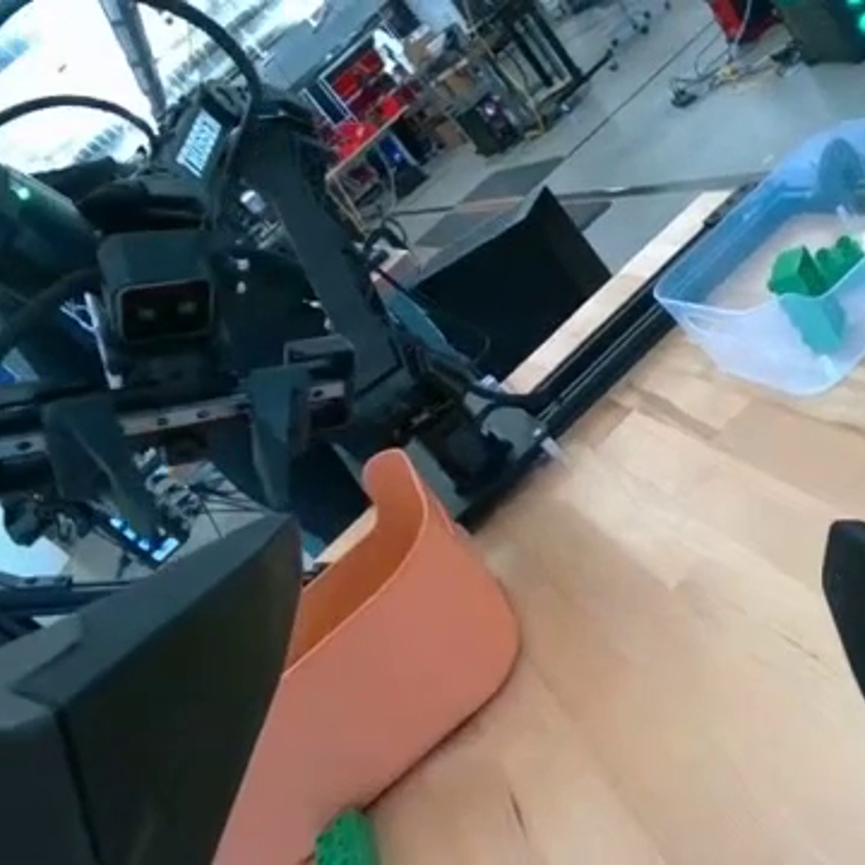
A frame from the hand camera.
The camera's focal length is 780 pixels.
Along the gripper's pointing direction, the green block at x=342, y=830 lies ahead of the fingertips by 247 millimeters.
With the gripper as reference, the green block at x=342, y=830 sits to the left.
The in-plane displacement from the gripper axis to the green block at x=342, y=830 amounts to 98 millimeters to the left and 328 millimeters down.
